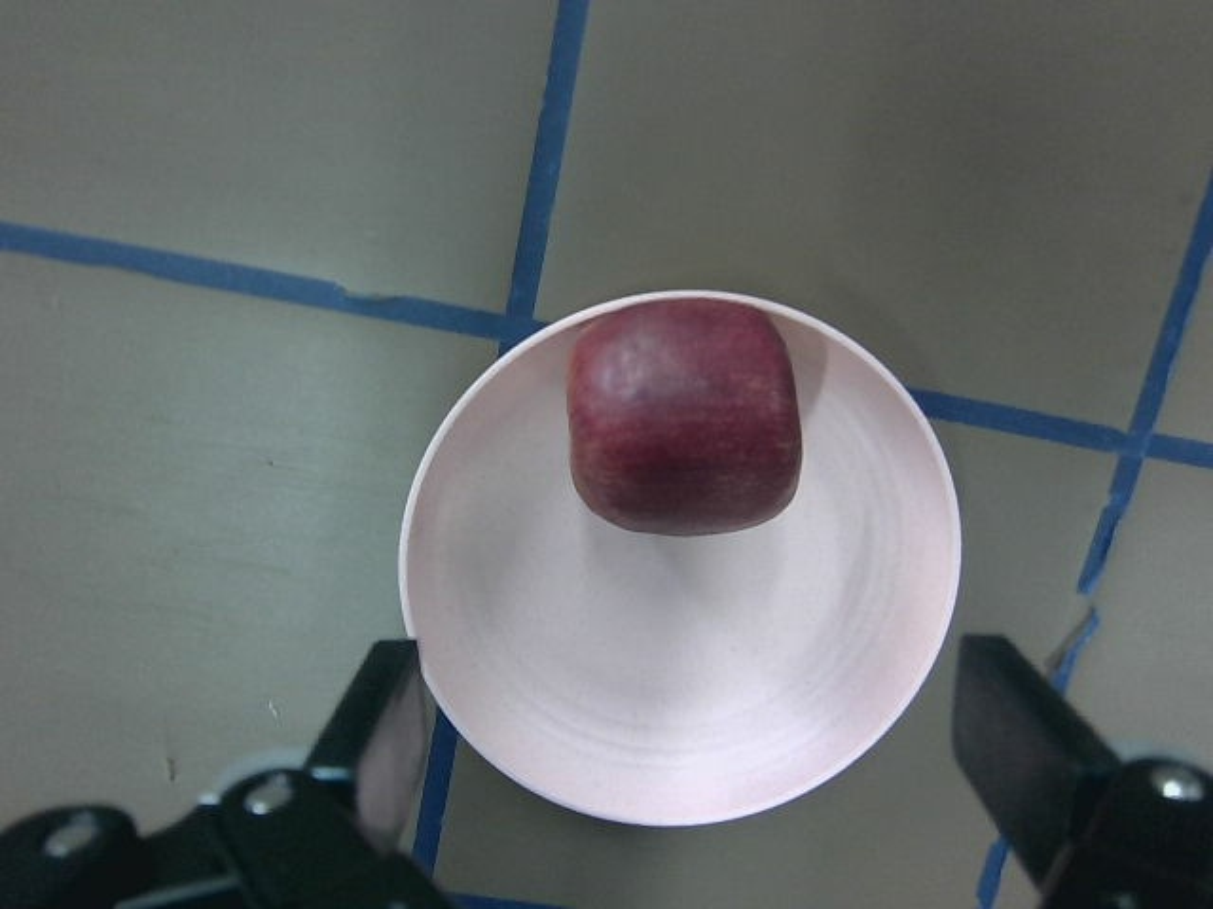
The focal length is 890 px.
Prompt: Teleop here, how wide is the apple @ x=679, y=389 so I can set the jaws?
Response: 6.7 centimetres.

